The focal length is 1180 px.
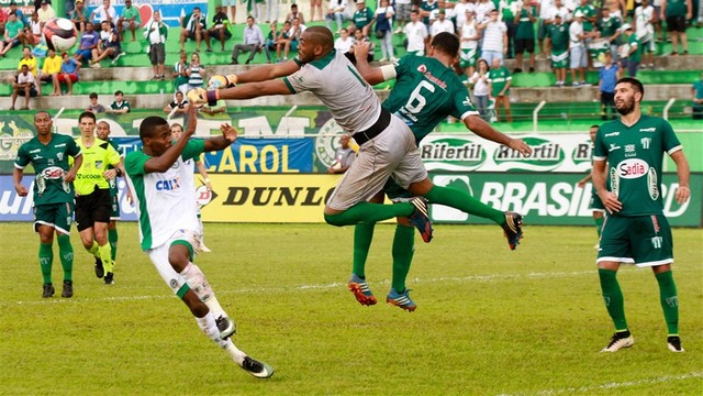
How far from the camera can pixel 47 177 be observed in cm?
1658

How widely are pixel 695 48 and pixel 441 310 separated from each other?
2144 cm

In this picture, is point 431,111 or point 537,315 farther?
point 537,315

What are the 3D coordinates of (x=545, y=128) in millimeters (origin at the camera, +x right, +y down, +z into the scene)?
(5136, -1848, 31375)

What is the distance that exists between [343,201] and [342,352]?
4.99ft

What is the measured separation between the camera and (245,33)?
39.1 meters

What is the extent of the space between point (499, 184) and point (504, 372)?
18.3 m

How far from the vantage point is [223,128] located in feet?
34.0

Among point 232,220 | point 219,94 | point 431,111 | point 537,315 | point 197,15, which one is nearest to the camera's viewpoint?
point 219,94

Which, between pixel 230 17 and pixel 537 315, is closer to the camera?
pixel 537 315

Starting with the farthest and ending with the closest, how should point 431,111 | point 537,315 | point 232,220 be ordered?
point 232,220 > point 537,315 > point 431,111

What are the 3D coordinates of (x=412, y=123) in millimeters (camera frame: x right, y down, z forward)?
(632, -769, 12281)

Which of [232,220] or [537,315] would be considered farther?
[232,220]

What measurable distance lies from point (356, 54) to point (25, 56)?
30.5 m

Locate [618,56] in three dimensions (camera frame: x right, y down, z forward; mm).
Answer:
(7368, -3888, 32625)

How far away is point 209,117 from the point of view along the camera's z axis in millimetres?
34094

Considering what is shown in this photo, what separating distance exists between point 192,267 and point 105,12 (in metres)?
33.3

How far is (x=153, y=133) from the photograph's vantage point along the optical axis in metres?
10.6

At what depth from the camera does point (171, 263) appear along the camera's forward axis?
10422mm

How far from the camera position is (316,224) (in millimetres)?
30016

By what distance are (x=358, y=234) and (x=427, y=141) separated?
18105 millimetres

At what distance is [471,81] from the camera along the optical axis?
110 feet

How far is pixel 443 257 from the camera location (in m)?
22.1
